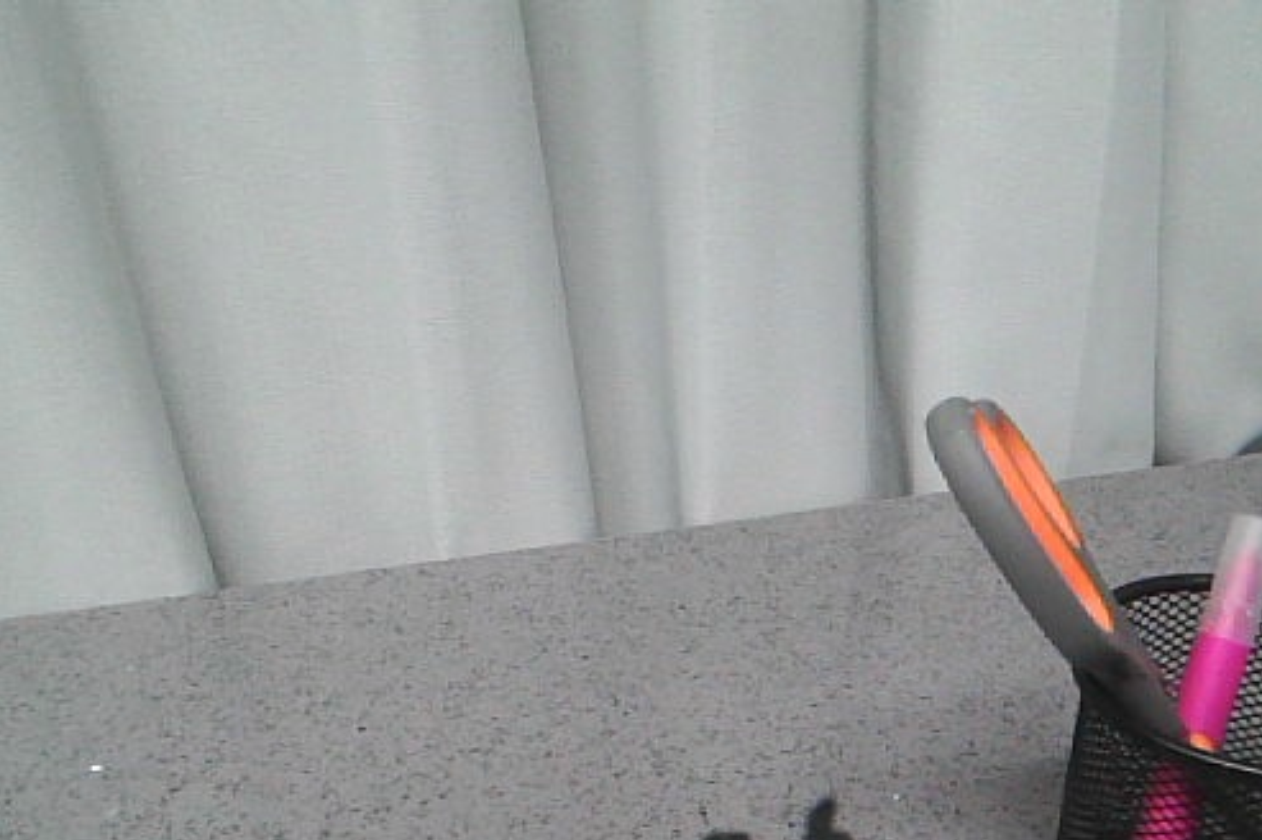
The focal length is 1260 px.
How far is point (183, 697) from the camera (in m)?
0.47
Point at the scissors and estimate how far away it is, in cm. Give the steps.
Pixel: (1012, 500)
Opposite edges: (950, 400), (1145, 725)
Apparent size = √((1145 − 950)² + (725 − 400)²) = 379 px
True size ≈ 9.1 cm
Distance from the camera = focal length × true size / apparent size = 1260 × 9.1 / 379 = 30.3 cm
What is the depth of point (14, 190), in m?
0.43
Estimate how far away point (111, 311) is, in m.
0.47
